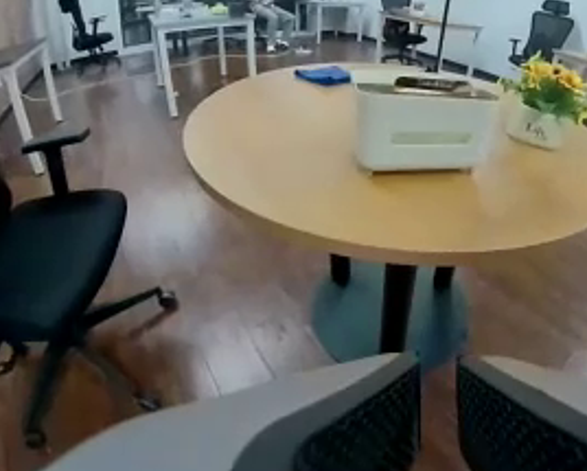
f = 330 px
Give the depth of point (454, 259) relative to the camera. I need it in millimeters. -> Point (454, 259) sits about 348 mm away.
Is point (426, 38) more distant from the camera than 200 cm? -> Yes.
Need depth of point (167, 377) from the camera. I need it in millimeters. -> Roughly 1087 mm.
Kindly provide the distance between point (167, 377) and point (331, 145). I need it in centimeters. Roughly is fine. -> Straight line: 92 cm.
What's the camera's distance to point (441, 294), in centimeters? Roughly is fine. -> Point (441, 294) sits about 116 cm away.
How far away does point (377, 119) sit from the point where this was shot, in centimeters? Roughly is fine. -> Point (377, 119) sits about 39 cm away.
